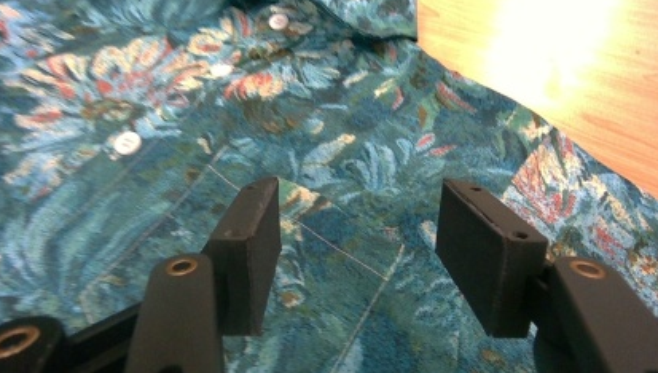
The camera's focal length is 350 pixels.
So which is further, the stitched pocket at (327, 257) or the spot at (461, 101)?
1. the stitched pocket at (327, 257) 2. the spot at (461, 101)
2
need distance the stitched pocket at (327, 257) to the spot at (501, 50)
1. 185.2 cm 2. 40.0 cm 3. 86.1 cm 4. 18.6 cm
4
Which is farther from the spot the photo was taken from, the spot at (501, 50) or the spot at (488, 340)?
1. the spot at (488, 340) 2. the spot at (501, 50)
2
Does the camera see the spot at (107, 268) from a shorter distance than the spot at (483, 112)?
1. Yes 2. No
1
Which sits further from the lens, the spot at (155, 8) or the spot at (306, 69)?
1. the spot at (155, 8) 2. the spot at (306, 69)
1
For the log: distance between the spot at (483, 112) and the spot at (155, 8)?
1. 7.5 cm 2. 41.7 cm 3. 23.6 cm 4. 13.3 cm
3
